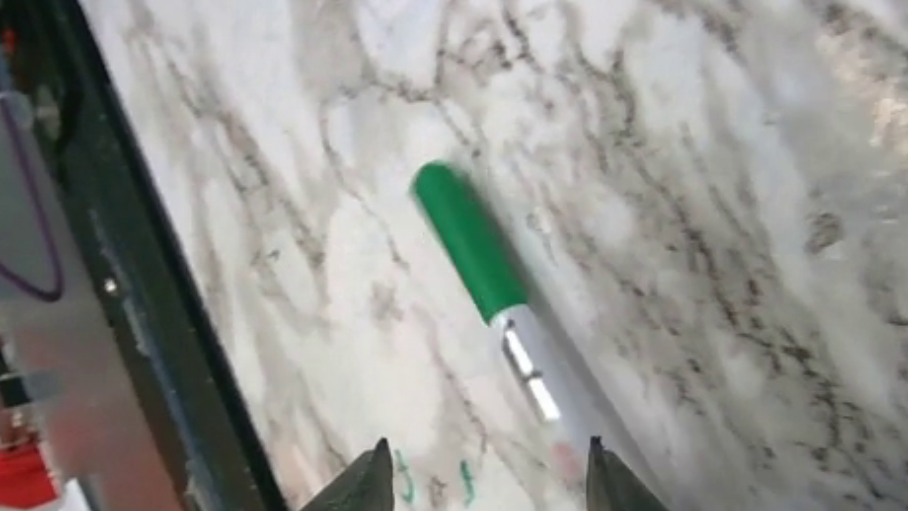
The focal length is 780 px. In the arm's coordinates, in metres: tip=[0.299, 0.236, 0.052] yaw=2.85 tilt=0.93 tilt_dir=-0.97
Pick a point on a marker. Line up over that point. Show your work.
Marker: pixel (565, 397)
Where the gripper would land: (620, 409)
Error right in the picture ≈ -0.010 m
Error up in the picture ≈ 0.002 m
Picture right, in the arm's axes = (cos(yaw), sin(yaw)) = (cos(2.85), sin(2.85)) = (-0.958, 0.287)
Picture up, in the arm's axes = (-sin(yaw), cos(yaw)) = (-0.287, -0.958)
Move = error right · picture right + error up · picture up = -0.010 · (-0.958, 0.287) + 0.002 · (-0.287, -0.958) = (0.009, -0.005) m
Target = tip + move = (0.299, 0.236) + (0.009, -0.005) = (0.308, 0.231) m
Length of the move = √(0.009² + (-0.005)²) = 0.010 m
Lined up before the move (within 0.02 m)? 0.010 < 0.02, so yes
